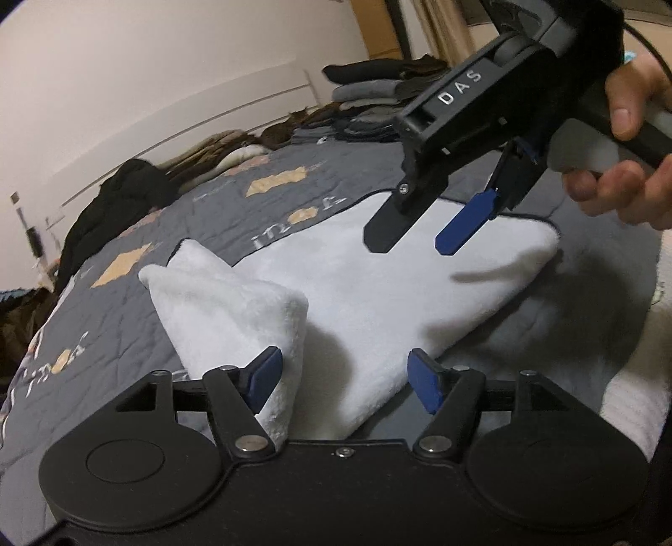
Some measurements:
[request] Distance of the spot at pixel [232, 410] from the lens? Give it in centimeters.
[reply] 7.3
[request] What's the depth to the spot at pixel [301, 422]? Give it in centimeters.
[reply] 17.9
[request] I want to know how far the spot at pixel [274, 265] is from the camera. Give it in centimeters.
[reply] 36.2
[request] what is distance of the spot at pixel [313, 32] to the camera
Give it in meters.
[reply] 1.649
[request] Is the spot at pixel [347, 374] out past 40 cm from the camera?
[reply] no
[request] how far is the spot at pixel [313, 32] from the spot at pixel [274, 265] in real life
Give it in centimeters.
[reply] 208.9
